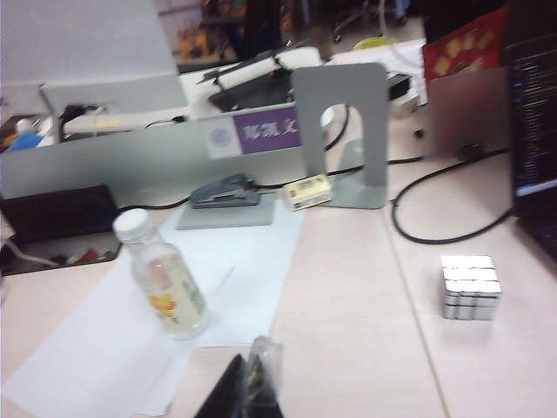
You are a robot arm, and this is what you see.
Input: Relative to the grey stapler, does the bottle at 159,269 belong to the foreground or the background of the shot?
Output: the foreground
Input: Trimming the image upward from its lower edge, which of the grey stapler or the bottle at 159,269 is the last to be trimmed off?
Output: the grey stapler
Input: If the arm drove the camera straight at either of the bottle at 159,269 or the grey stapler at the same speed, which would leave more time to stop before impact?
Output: the grey stapler
